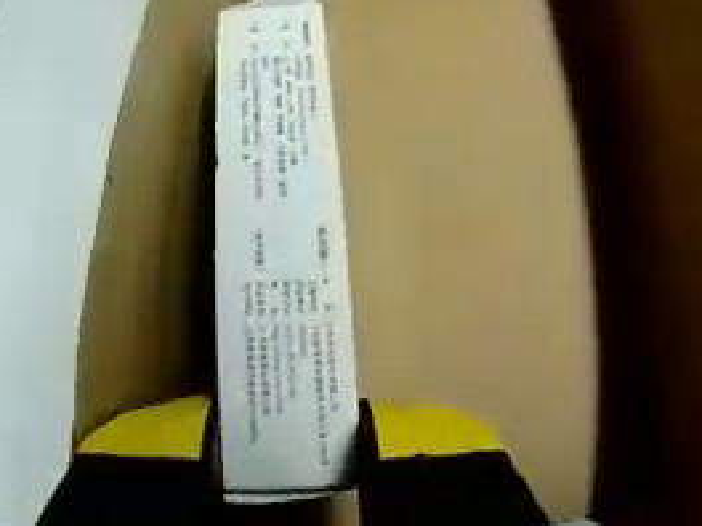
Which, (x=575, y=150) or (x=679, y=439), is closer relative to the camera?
(x=679, y=439)

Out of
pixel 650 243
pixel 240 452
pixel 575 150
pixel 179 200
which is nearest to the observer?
pixel 240 452

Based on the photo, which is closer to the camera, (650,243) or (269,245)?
(269,245)

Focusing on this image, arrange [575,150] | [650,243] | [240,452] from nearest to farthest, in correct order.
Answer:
[240,452]
[650,243]
[575,150]

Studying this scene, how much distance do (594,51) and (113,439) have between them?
0.671ft

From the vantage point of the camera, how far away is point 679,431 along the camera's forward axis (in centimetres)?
14.3

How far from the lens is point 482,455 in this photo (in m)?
0.090

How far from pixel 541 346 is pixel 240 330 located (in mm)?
103

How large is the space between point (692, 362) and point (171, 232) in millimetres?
149

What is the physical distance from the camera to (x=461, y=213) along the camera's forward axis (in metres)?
0.183

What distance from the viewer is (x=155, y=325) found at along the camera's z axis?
12.1 cm

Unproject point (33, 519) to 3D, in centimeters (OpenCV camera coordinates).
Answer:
(-10.4, 9.5, 15.7)

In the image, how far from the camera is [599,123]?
0.189 m

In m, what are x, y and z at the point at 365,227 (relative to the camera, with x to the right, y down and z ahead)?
(0.005, -0.012, 0.181)

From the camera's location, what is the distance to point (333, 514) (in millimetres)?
155

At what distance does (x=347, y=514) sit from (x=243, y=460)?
6.4cm

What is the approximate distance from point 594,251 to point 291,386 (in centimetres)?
12.0

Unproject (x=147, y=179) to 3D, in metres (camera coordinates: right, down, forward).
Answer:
(-0.044, -0.017, 0.114)

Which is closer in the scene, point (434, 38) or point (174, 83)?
point (174, 83)

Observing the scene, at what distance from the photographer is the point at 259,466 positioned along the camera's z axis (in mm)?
107

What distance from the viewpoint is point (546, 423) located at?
16.7 centimetres

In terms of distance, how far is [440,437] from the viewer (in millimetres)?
96

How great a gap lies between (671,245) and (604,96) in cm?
6.5
